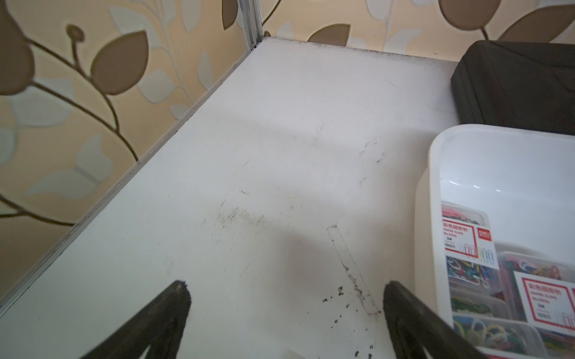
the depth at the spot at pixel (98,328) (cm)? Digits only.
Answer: 19.2
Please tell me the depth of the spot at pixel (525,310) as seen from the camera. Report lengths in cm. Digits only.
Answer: 15.1
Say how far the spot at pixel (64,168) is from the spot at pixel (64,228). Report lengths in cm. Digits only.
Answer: 8.5
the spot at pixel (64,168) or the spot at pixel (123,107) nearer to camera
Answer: spot at pixel (64,168)
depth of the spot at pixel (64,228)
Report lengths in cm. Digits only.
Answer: 29.2
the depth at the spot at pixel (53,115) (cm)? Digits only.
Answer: 25.1
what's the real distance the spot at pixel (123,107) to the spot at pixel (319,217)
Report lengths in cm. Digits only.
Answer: 34.2
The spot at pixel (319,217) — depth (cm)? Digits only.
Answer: 23.3
